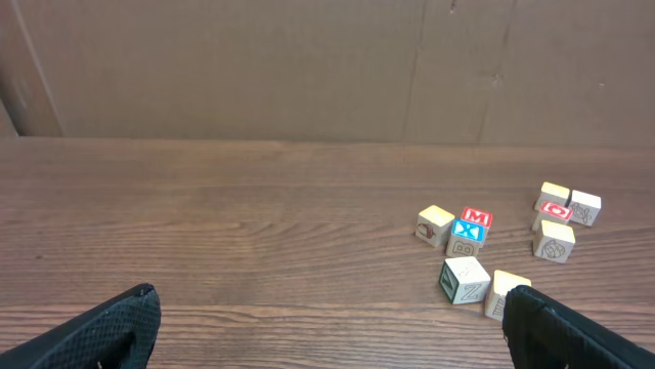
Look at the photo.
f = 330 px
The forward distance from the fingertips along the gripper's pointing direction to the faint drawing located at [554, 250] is 216 mm.
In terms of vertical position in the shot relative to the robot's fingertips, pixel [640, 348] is further down.
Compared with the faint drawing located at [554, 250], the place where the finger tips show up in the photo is lower.
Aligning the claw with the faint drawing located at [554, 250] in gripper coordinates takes 242 mm to the right and 145 mm down.
